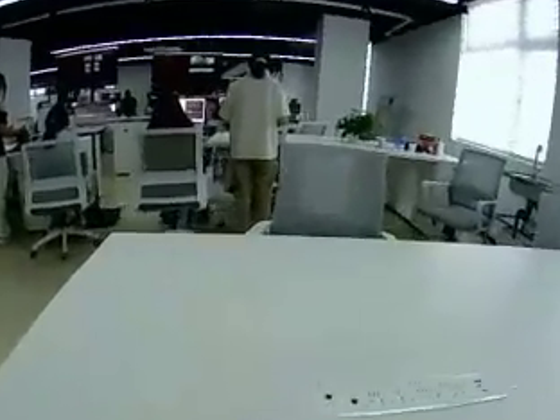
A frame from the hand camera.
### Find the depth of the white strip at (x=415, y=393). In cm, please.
43.8 cm

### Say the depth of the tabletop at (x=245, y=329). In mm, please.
572 mm

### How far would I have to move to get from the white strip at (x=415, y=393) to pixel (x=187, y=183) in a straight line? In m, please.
2.251 m

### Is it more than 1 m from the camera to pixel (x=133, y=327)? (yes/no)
no

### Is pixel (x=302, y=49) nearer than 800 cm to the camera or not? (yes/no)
yes

